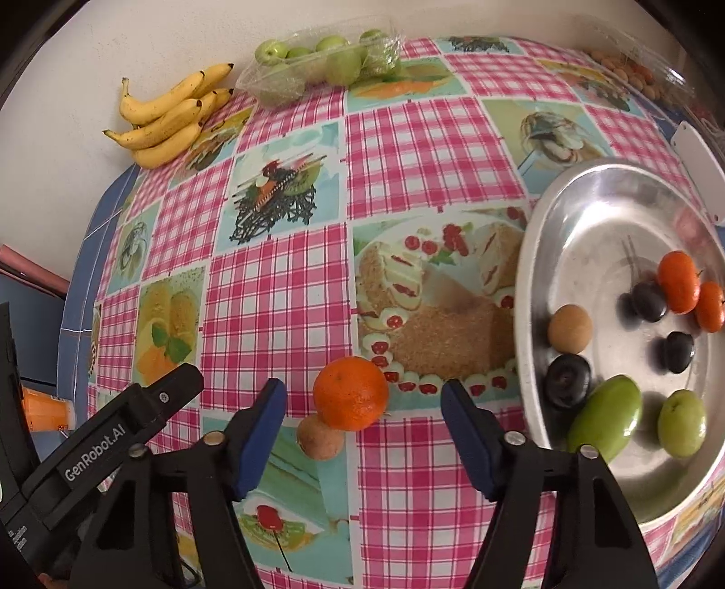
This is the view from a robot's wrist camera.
Input: how far away is the orange at (351, 387) from the tray at (575, 264)
Answer in cm.
Output: 15.1 centimetres.
Input: How wide should I open the fingers to get around the orange at (351, 387) in cm?
Output: 3.6 centimetres.
